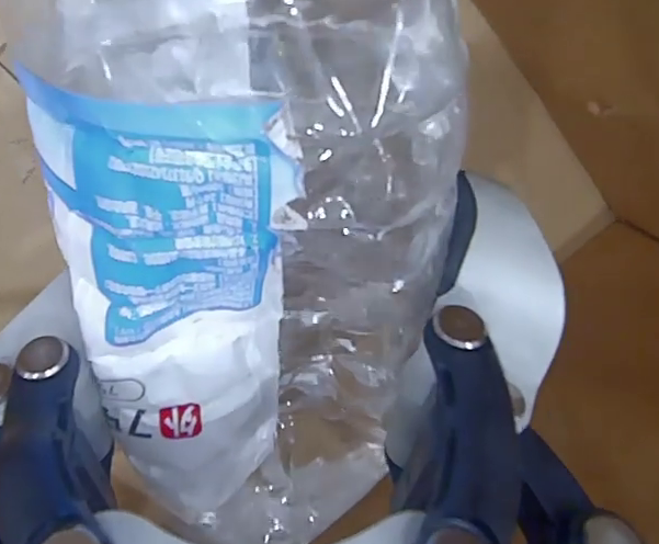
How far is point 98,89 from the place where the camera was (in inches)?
2.44

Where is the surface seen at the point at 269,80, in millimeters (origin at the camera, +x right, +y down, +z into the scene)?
(-8, -24, 66)

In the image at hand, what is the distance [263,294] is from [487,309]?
1.60 inches

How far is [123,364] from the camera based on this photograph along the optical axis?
0.084 meters

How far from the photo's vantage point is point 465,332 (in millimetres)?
91

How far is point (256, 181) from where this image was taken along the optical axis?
71mm

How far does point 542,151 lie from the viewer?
17.4 centimetres

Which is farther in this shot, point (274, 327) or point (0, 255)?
point (0, 255)

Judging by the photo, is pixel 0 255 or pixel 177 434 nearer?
pixel 177 434

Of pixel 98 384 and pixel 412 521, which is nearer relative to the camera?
pixel 412 521

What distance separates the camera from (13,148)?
0.147 m

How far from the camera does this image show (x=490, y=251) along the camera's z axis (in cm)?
10.2

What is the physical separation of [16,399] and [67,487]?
0.019 meters

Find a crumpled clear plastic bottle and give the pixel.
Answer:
(238,88)

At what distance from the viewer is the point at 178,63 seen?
0.203 ft

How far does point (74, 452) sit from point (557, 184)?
162mm

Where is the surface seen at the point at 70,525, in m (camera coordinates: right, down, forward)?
(-0.030, 0.030, 0.064)
